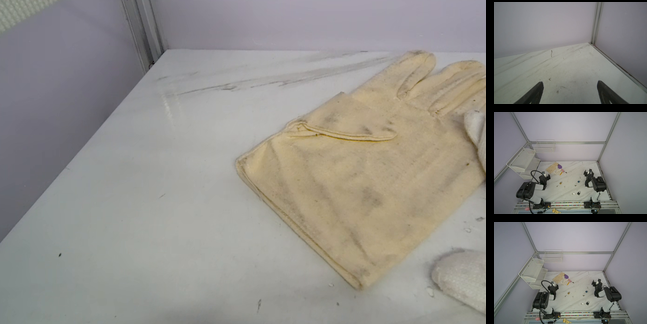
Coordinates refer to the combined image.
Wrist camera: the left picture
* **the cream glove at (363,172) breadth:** 13.7 centimetres
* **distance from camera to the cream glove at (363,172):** 23.7 centimetres
